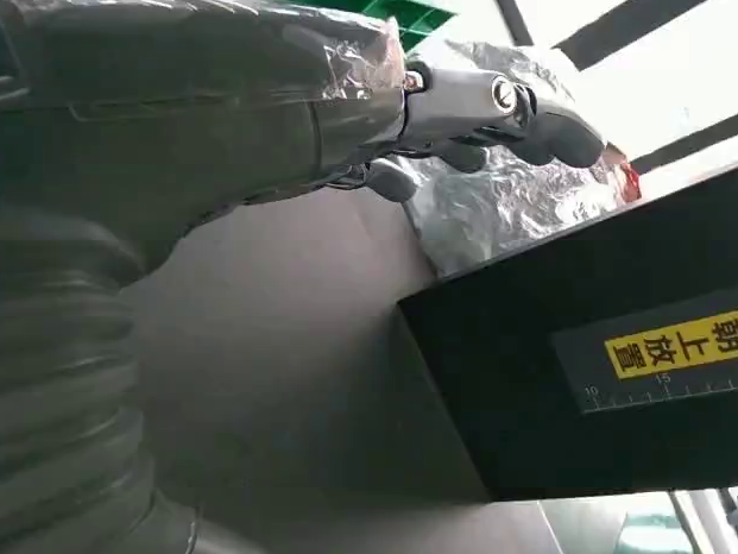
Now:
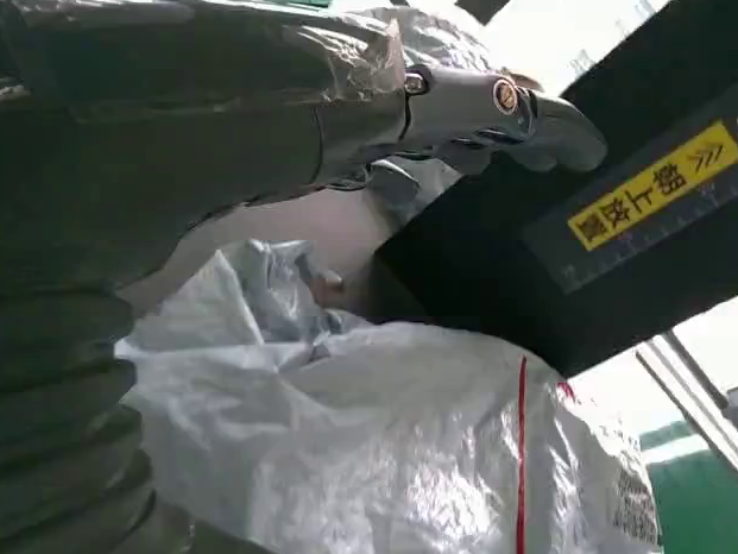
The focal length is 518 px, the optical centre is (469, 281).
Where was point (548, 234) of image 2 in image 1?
[579, 348]
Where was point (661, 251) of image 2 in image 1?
[699, 407]
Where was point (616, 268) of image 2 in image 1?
[644, 406]
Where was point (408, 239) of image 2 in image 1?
[434, 301]
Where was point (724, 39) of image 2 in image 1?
out of view
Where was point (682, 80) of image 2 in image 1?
out of view
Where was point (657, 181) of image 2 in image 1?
[716, 334]
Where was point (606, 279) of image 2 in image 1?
[630, 415]
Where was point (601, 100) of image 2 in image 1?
[678, 229]
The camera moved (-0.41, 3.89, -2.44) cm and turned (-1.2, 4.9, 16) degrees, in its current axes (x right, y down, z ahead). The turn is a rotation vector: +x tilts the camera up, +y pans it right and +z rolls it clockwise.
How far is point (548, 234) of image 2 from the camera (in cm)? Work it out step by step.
Same point in image 1: (579, 348)
Lens distortion: small
Without the rotation = (579, 348) rotated by (1.2, -4.9, -16) degrees = (546, 310)
Parallax in y = 310 - 234 = 76 px
Pixels from centre = 310 - 281 = 29 px
Depth = (focal length · move down - pixels from centre · move ahead) / parallax = (518 · 3.89 - 29 · (-2.44)) / 76 = (2015.02 - (-70.76)) / 76 = 2085.78 / 76 = 27.4 cm
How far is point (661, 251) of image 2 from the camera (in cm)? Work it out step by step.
Same point in image 1: (699, 407)
Lens distortion: small
Without the rotation = (699, 407) rotated by (1.2, -4.9, -16) degrees = (671, 332)
Parallax in y = 332 - 251 = 81 px
Pixels from centre = 332 - 281 = 51 px
Depth = (focal length · move down - pixels from centre · move ahead) / parallax = (518 · 3.89 - 51 · (-2.44)) / 81 = (2015.02 - (-124.44)) / 81 = 2139.46 / 81 = 26.4 cm
